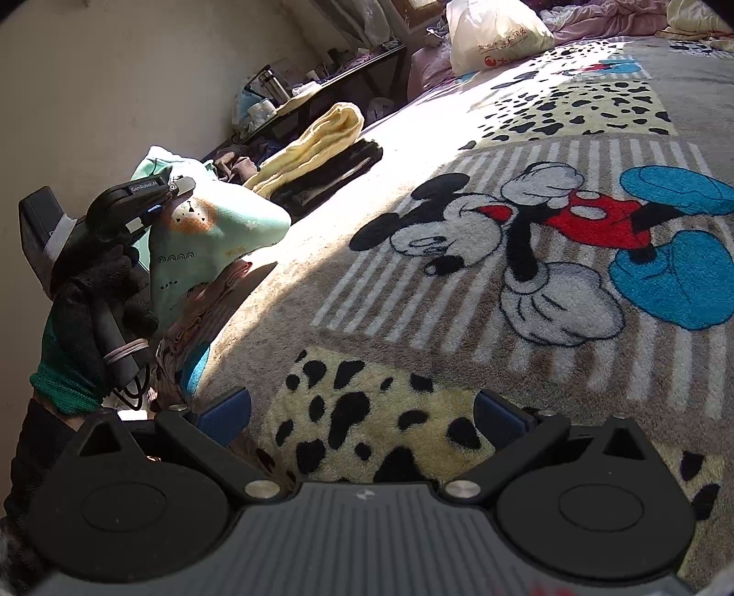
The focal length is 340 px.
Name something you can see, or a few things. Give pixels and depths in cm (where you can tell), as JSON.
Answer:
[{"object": "cartoon-mouse blanket", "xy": [528, 239], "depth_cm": 23.2}, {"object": "yellow folded cloth", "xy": [317, 142], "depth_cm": 54.1}, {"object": "pinkish cloth", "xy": [202, 317]}]

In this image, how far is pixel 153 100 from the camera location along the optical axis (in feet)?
4.110

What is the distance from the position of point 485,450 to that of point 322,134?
55.3cm

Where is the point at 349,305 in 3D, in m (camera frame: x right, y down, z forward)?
(-0.012, -0.004, 0.297)

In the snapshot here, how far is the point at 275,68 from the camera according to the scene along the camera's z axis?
166.0 centimetres

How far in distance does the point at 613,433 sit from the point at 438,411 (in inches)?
4.67

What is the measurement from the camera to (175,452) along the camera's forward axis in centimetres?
6.9

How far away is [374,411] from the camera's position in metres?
0.203

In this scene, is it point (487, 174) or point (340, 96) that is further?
point (340, 96)

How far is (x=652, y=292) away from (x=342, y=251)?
30.2 cm

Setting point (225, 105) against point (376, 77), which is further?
point (376, 77)

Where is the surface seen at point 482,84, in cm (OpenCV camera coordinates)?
(31.0, -58.5, 70.7)

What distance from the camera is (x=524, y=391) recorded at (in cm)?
16.0

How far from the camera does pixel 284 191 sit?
55.3 cm

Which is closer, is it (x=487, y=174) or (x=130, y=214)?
(x=130, y=214)

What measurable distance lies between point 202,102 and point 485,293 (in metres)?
1.878

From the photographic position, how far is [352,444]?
0.195 meters

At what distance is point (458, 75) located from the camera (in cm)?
93.7
